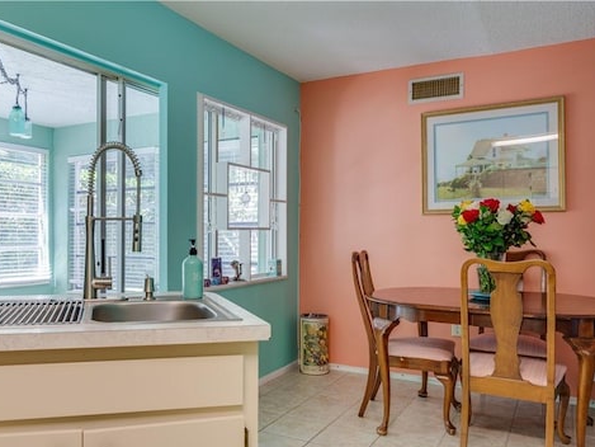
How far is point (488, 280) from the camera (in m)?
2.843
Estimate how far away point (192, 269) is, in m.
1.867
